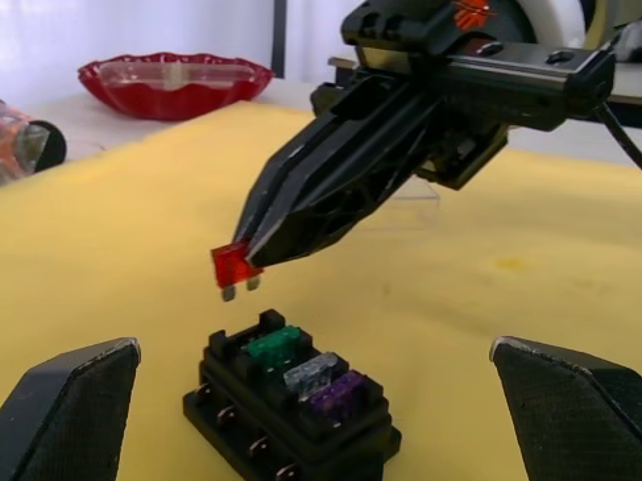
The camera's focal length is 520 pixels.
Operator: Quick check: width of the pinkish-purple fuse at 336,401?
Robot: 1.5 cm
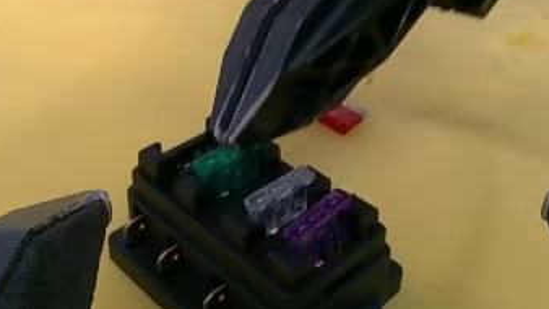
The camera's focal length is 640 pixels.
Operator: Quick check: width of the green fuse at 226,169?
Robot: 1.1 cm
